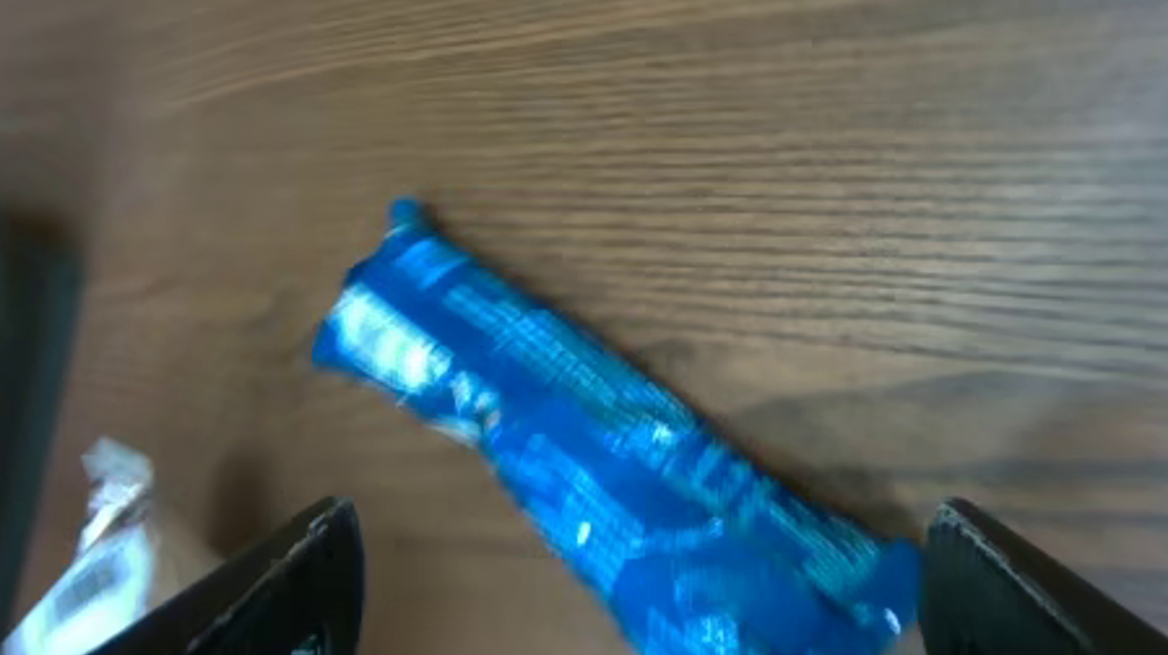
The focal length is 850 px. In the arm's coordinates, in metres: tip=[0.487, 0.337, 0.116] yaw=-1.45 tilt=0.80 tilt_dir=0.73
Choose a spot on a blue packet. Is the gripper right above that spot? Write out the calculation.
Blue packet: at (753, 588)
Going straight down, the gripper lands at: (902, 473)
Error right in the picture ≈ -0.027 m
Error up in the picture ≈ -0.024 m
Picture right, in the arm's axes = (cos(yaw), sin(yaw)) = (cos(-1.45), sin(-1.45)) = (0.121, -0.993)
Picture up, in the arm's axes = (-sin(yaw), cos(yaw)) = (0.993, 0.121)
Move = error right * picture right + error up * picture up = -0.027 * (0.121, -0.993) + (-0.024) * (0.993, 0.121) = (-0.027, 0.024) m
Goal = tip + move = (0.487, 0.337) + (-0.027, 0.024) = (0.460, 0.361) m
Distance to move = sqrt((-0.027)^2 + 0.024^2) = 0.036 m
Lined up (within 0.02 m)? 0.036 >= 0.02, so no
